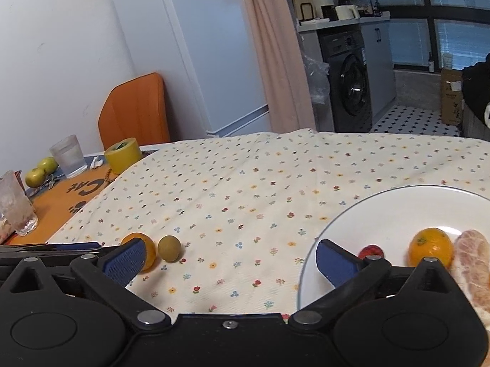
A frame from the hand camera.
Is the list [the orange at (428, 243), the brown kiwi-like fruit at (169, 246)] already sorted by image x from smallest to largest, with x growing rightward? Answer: no
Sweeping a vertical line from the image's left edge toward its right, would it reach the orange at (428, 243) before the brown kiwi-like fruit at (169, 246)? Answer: no
